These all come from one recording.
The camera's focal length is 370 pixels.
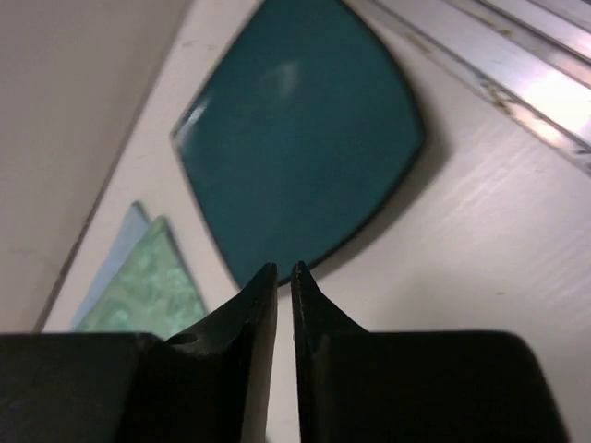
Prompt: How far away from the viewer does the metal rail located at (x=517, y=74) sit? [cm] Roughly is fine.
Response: About 18 centimetres

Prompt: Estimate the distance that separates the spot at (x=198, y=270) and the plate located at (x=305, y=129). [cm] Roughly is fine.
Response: About 16 centimetres

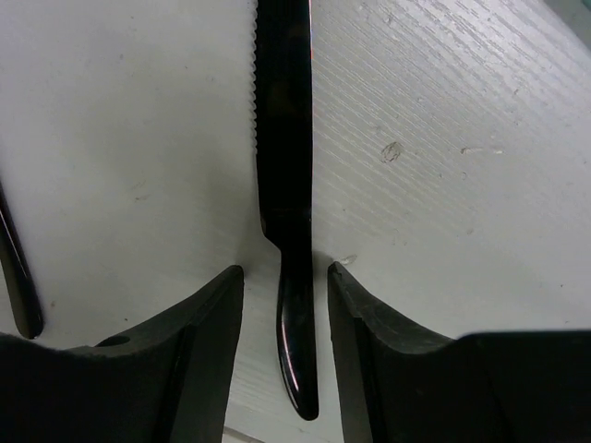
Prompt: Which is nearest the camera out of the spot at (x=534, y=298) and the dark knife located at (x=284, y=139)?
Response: The dark knife located at (x=284, y=139)

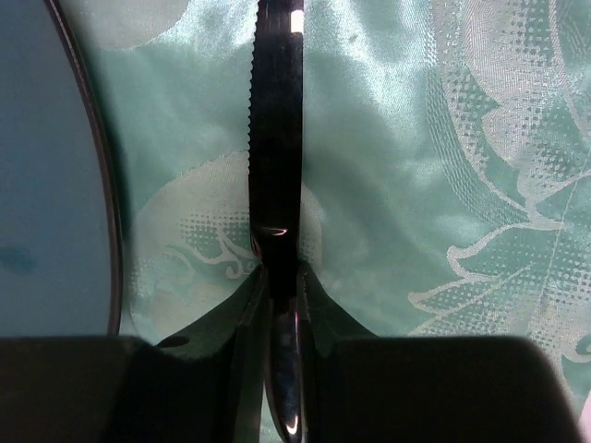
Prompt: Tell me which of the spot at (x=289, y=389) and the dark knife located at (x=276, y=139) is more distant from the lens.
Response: The spot at (x=289, y=389)

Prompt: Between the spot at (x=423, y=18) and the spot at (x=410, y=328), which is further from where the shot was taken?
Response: The spot at (x=410, y=328)

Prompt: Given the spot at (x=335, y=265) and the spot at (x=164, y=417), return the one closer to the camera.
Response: The spot at (x=164, y=417)

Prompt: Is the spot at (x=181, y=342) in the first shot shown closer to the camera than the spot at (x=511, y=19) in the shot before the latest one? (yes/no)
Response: Yes

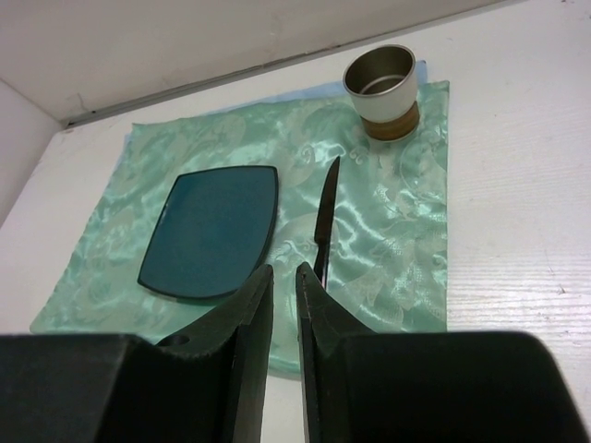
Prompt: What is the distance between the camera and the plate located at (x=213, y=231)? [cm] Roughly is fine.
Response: About 45 centimetres

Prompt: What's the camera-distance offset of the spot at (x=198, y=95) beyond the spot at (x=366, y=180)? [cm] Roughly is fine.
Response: About 24 centimetres

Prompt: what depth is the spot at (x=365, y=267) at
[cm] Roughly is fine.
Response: About 37 centimetres

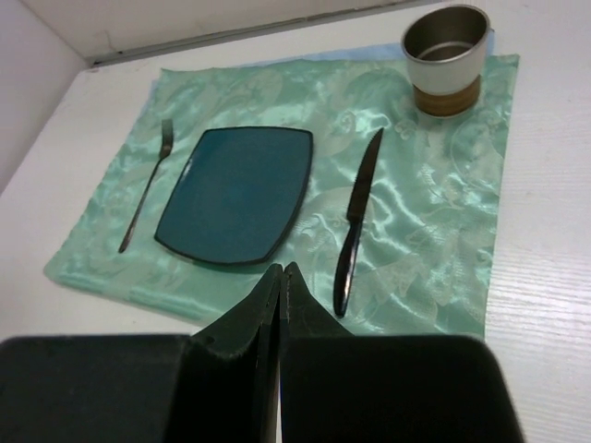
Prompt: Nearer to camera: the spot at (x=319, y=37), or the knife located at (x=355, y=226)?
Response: The knife located at (x=355, y=226)

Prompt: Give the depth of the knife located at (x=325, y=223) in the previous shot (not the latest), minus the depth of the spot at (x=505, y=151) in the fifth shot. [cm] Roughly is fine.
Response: 7 centimetres

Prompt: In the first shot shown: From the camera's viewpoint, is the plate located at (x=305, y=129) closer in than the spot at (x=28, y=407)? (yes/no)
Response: No

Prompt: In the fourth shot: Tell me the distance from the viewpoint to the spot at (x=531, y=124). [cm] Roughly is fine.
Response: About 37 centimetres

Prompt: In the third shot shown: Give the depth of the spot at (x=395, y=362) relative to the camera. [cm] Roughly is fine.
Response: About 3 centimetres

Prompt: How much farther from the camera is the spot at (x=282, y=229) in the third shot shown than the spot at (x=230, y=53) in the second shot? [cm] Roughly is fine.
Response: 2 centimetres

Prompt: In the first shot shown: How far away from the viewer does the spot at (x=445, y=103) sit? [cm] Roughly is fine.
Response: About 19 centimetres

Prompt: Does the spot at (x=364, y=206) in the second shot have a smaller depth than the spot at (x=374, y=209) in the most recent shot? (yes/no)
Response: Yes

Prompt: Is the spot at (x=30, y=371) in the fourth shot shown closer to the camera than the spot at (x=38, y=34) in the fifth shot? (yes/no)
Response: Yes

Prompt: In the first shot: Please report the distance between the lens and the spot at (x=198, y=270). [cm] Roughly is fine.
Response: About 33 centimetres

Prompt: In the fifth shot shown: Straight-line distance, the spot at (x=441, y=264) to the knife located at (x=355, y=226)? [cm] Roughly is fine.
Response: About 9 centimetres

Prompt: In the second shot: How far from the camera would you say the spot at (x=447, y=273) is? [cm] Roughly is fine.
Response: About 15 centimetres

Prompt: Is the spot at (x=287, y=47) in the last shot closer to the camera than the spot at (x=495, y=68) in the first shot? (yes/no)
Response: No

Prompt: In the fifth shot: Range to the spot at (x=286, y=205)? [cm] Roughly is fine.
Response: About 39 centimetres

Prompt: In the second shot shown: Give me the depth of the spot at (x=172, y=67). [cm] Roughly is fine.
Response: About 12 centimetres

